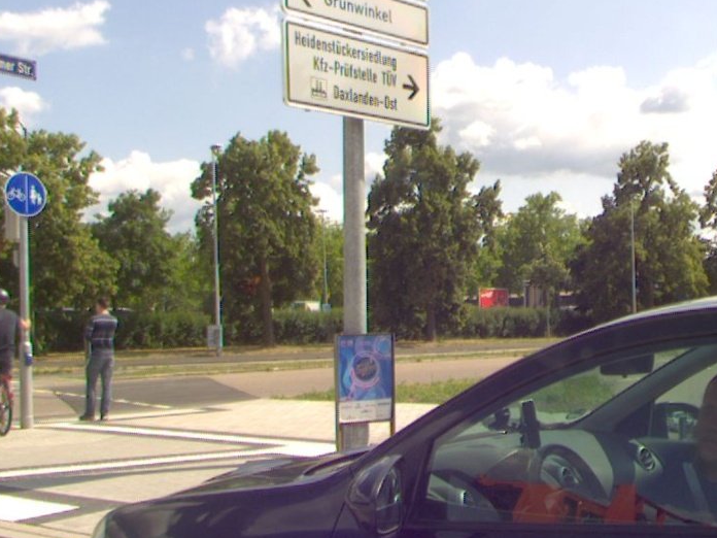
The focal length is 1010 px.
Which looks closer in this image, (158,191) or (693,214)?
(158,191)

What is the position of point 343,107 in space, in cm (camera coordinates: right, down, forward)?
(-11, -154, 1024)

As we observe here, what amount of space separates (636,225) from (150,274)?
31980mm

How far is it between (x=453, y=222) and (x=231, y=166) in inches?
490

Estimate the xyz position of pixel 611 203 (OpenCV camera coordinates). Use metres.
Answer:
(17.30, -4.34, 67.68)

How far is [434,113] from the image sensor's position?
1095cm

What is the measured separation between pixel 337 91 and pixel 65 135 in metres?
36.8

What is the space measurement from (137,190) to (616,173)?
32.7 meters

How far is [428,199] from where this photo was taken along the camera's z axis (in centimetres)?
5092

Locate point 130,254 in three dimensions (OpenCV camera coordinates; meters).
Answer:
(-10.35, -0.63, 48.42)

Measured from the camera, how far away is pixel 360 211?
176ft

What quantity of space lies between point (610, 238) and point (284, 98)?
187 feet

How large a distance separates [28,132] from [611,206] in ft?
128

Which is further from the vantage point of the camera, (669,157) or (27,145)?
(669,157)

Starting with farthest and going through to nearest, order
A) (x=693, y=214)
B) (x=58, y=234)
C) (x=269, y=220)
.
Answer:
(x=693, y=214) > (x=269, y=220) > (x=58, y=234)

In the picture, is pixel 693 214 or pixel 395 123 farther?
pixel 693 214

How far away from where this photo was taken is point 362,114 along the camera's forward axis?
1047cm

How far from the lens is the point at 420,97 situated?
1098cm

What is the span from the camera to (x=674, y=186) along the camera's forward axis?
66182 millimetres

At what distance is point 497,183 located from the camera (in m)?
53.1

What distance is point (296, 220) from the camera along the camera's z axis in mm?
47118

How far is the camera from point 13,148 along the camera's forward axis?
42.2 m

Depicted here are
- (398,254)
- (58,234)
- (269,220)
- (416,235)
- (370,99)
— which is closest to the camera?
(370,99)
